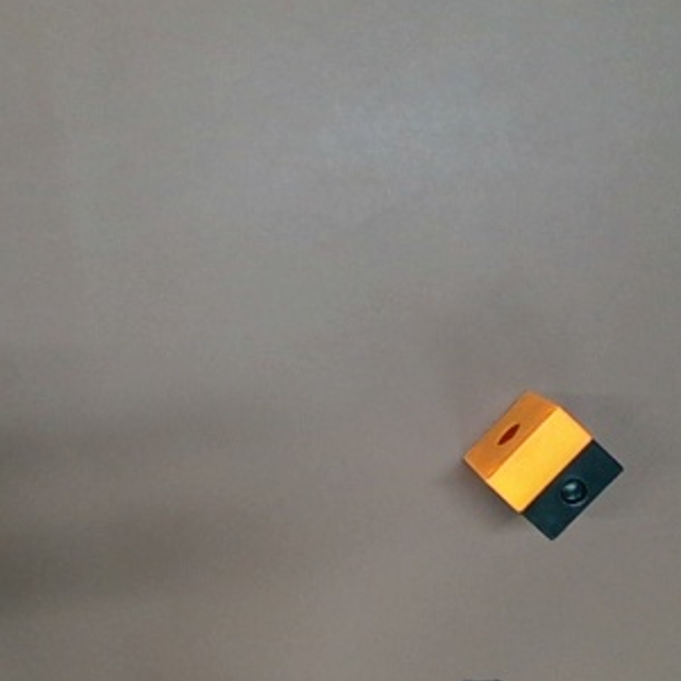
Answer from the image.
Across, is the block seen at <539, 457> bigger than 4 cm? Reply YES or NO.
YES.
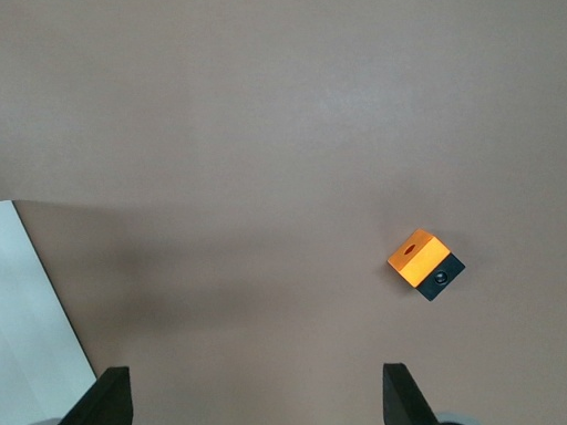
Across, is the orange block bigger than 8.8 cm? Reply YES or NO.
NO.
